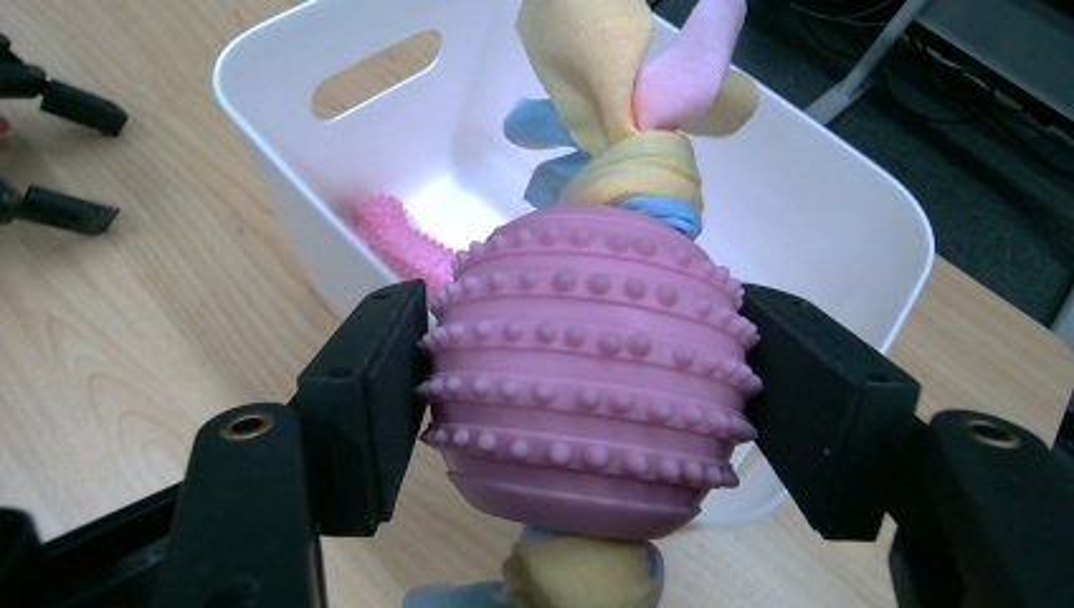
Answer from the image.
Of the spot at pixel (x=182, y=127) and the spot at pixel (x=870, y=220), the spot at pixel (x=182, y=127) is lower.
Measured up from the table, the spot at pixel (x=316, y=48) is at five inches.
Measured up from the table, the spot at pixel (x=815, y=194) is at five inches.
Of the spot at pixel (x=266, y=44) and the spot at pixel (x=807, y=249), the spot at pixel (x=807, y=249) is lower.
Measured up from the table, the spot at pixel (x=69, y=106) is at one inch.
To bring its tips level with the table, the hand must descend eight inches.
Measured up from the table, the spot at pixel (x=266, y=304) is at zero inches.
